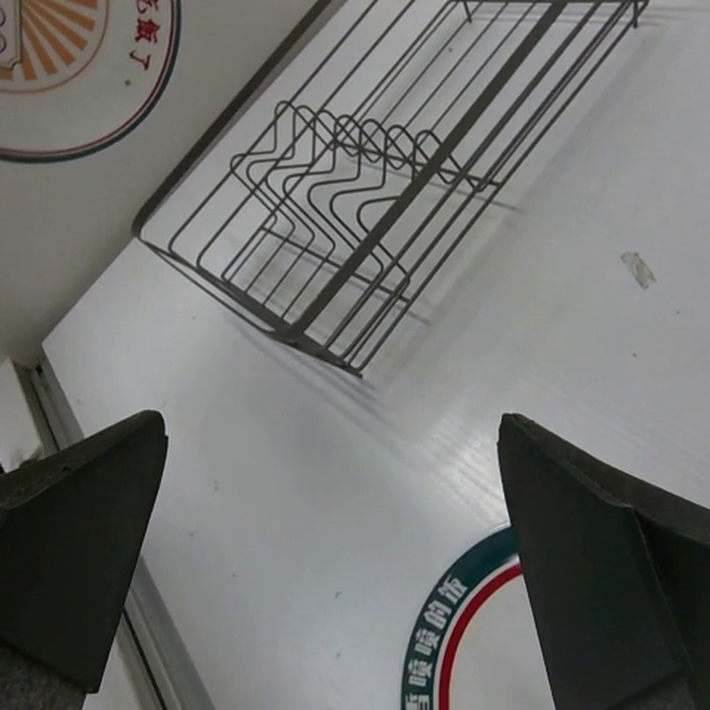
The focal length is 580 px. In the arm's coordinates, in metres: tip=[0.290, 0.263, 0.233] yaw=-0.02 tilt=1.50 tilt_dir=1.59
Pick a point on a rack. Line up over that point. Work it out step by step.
Rack: at (330, 222)
Where the gripper would land: (544, 595)
Offset right in the image ≈ -0.125 m
Offset up in the image ≈ 0.324 m
Image right, in the arm's axes = (cos(yaw), sin(yaw)) = (cos(-0.02), sin(-0.02)) = (1.000, -0.020)
Image up, in the arm's axes = (-sin(yaw), cos(yaw)) = (0.020, 1.000)
Move = offset right · image right + offset up · image up = -0.125 · (1.000, -0.020) + 0.324 · (0.020, 1.000) = (-0.119, 0.327) m
Target = tip + move = (0.290, 0.263) + (-0.119, 0.327) = (0.171, 0.590) m
Distance to move = √((-0.119)² + 0.327²) = 0.348 m
Lined up before the move (within 0.02 m)? 0.348 ≥ 0.02, so no
